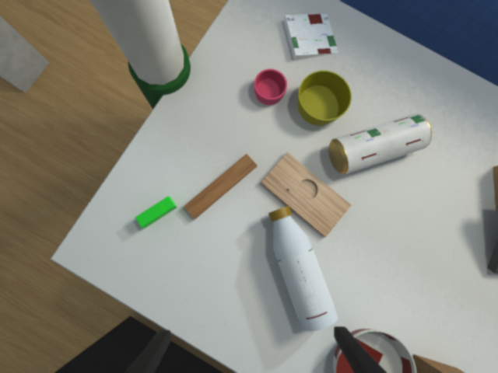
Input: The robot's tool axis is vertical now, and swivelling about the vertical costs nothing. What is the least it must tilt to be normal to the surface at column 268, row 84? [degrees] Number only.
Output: 0
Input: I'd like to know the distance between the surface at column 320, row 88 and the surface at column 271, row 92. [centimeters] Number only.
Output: 7.8
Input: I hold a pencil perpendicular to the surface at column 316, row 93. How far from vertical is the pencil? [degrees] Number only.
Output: 0
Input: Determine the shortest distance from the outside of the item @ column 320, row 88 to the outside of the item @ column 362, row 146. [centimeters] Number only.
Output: 2.6
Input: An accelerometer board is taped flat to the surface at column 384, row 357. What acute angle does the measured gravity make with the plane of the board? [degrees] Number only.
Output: 90
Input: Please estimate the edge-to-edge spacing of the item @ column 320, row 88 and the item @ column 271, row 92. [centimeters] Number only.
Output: 1.8
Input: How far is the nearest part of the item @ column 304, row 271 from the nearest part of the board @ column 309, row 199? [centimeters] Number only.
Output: 0.9
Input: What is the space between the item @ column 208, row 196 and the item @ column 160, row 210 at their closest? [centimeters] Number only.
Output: 1.0
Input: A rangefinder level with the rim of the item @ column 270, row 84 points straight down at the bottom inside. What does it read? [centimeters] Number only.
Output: 2.1
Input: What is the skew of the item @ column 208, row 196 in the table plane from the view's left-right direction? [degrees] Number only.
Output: 41
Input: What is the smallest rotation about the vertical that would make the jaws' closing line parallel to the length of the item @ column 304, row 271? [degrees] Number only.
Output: 72
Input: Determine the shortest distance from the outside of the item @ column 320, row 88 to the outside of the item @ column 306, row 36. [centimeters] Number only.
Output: 4.5
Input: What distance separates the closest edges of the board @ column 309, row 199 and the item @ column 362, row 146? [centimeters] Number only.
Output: 2.4
